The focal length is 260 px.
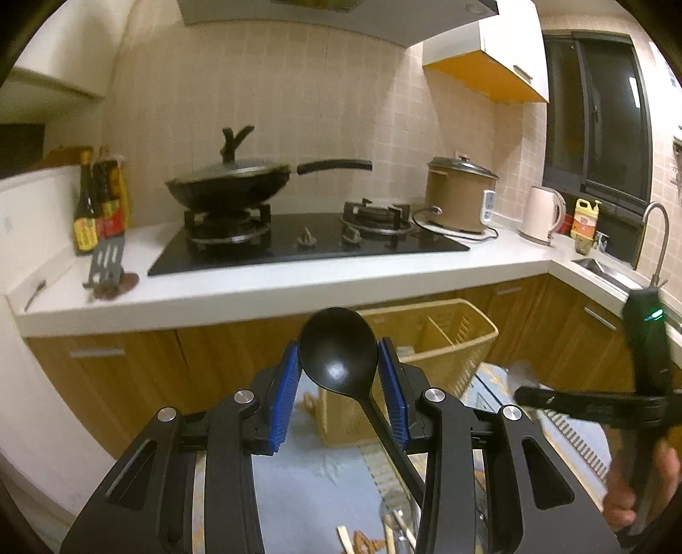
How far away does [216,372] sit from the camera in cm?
41.3

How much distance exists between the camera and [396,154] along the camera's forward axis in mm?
962

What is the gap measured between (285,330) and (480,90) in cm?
138.8

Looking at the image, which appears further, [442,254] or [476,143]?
[476,143]

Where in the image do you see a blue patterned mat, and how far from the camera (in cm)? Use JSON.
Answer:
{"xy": [298, 472], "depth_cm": 23.0}

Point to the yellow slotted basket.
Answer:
(452, 341)

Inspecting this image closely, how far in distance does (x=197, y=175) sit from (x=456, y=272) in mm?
566

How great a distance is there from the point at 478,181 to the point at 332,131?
0.539 m

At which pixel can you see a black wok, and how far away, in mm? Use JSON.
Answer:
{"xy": [229, 190], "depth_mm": 473}

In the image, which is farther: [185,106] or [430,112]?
[430,112]

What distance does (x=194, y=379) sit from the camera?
402 mm

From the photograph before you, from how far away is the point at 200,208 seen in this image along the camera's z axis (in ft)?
1.660

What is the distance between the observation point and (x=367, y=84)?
790mm

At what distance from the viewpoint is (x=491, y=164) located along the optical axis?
1.153 m

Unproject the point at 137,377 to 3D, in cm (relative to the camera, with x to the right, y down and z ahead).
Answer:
(-37.0, 17.3, 34.9)

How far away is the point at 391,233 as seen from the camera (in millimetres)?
671

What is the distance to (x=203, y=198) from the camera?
1.543 feet

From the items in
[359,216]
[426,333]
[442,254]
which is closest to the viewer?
[426,333]

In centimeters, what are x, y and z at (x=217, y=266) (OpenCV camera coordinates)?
(-21.1, -2.8, 41.5)

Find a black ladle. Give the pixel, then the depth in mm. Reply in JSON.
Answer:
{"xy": [338, 352], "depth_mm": 117}

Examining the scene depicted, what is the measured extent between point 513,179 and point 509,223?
23.9 cm

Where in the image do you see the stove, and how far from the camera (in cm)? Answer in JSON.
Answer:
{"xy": [307, 247], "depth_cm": 51.3}

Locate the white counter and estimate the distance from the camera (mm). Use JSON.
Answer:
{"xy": [298, 289], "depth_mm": 385}
